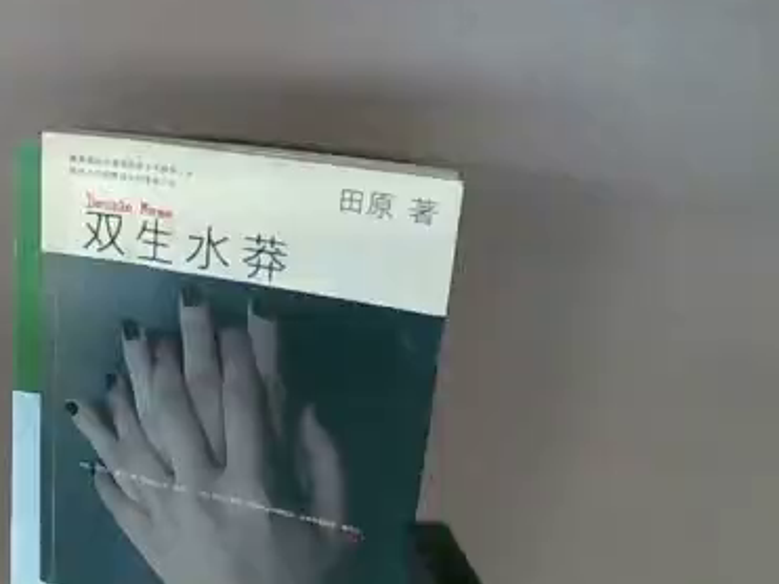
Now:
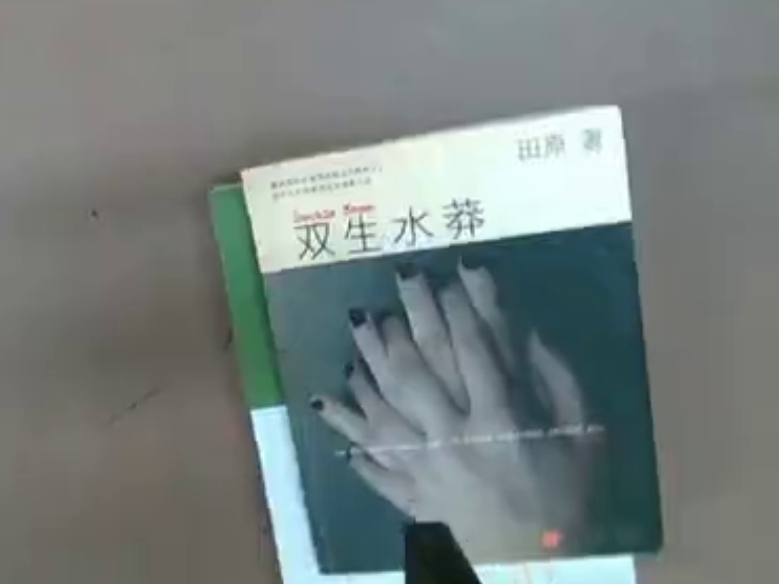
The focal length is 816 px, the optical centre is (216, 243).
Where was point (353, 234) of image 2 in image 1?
[146, 238]
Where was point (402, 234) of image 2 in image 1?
[196, 254]
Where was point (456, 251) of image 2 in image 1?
[249, 290]
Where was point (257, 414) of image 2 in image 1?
[16, 396]
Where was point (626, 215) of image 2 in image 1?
[440, 310]
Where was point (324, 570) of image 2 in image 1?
[44, 576]
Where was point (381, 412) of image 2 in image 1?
[133, 437]
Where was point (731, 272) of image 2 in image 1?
[579, 400]
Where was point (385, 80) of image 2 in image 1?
[258, 73]
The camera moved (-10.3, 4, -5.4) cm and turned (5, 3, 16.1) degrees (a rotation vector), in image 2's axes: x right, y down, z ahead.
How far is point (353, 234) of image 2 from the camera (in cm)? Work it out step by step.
Same point in image 1: (146, 238)
Lens distortion: small
Corrected for the turn = (146, 238) rotated by (-5, -3, -16.1) degrees = (114, 334)
Disparity in x = 114 - 353 = -239 px
Pixels from centre = 114 - 216 = -102 px
Depth = (focal length * move right - pixels from centre * move ahead) / disparity = (816 * (-10.3) - (-102) * (-5.4)) / (-239) = (-8404.8 - 550.8) / (-239) = -8955.6 / (-239) = 37.5 cm
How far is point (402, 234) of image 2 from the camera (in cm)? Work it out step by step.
Same point in image 1: (196, 254)
Lens distortion: small
Corrected for the turn = (196, 254) rotated by (-5, -3, -16.1) degrees = (167, 336)
Disparity in x = 167 - 402 = -235 px
Pixels from centre = 167 - 216 = -49 px
Depth = (focal length * move right - pixels from centre * move ahead) / disparity = (816 * (-10.3) - (-49) * (-5.4)) / (-235) = (-8404.8 - 264.6) / (-235) = -8669.4 / (-235) = 36.9 cm
